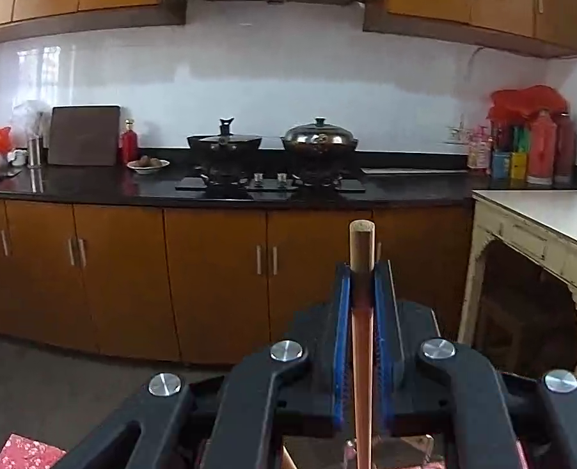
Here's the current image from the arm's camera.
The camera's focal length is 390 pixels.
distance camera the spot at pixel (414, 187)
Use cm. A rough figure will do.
I'd estimate 155 centimetres.
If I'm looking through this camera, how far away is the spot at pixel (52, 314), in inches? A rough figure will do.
59 inches.
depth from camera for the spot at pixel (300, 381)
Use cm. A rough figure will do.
I'd say 8 centimetres.
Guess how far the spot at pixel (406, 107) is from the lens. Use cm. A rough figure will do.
Its depth is about 183 centimetres.
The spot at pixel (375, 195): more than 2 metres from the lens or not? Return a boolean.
False
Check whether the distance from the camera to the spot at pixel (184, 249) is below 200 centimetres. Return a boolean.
True
